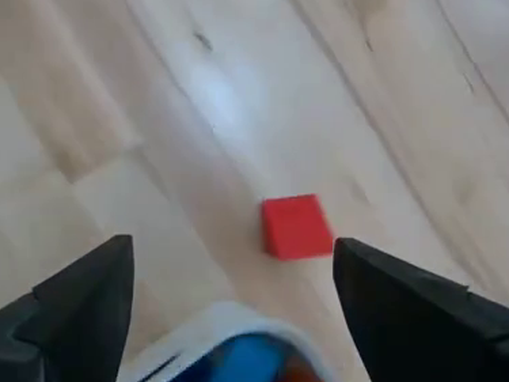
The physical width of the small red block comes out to 3.4 cm.
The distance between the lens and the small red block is 22.5 cm.
